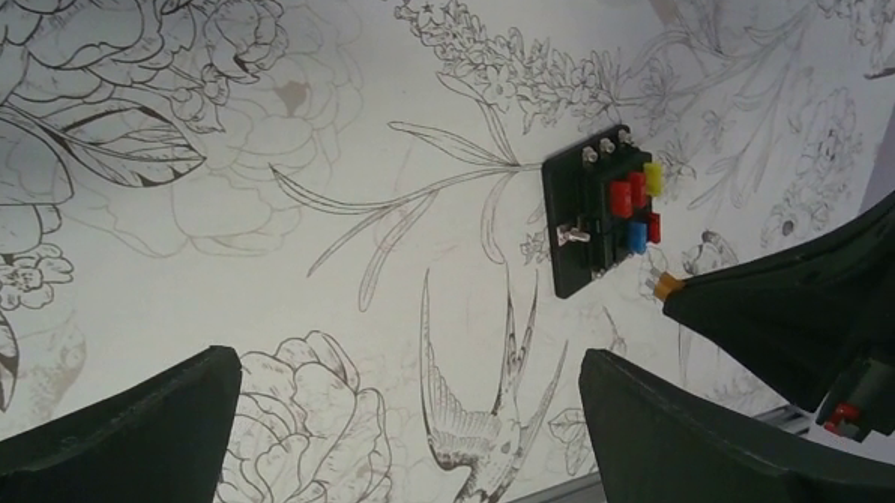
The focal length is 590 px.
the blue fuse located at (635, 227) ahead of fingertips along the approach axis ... 15.9 cm
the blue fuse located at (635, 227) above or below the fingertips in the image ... above
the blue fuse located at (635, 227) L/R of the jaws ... right
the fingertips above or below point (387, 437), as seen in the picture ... above
